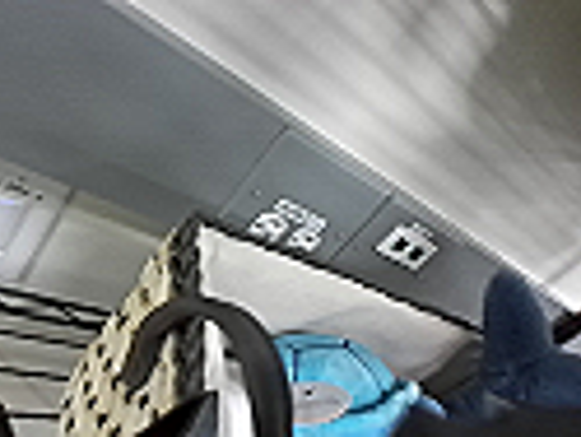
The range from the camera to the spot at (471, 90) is 391 millimeters.
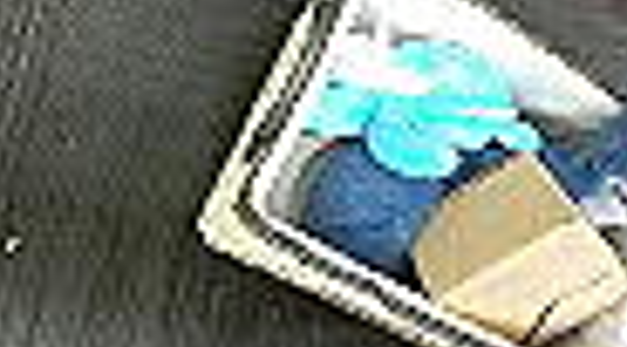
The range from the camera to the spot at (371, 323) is 661 millimeters.
